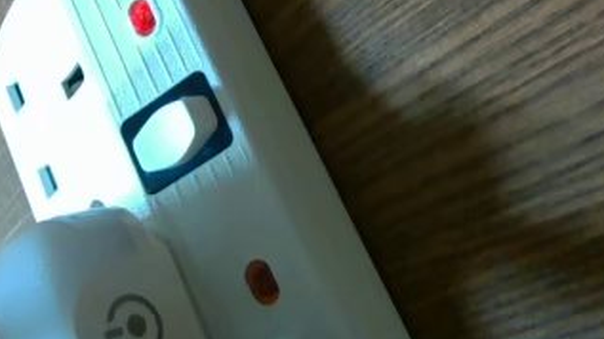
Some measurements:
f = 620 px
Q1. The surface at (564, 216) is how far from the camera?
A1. 10 cm

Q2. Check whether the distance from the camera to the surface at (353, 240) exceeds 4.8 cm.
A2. Yep

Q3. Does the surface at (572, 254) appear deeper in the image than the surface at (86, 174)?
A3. Nope

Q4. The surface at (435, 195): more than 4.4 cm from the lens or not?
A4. Yep

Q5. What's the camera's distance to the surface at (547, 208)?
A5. 10 cm

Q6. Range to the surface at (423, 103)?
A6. 11 cm

